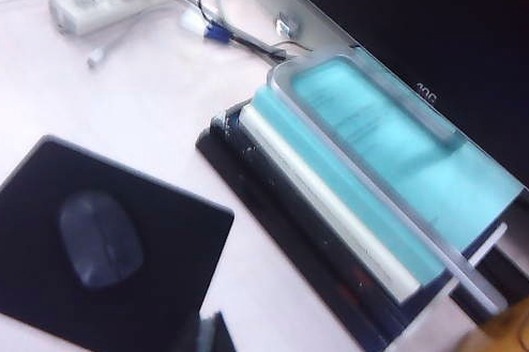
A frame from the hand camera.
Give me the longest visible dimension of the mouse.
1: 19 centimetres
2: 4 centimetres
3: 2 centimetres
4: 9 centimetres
4
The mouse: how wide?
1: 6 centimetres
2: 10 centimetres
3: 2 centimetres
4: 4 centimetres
1
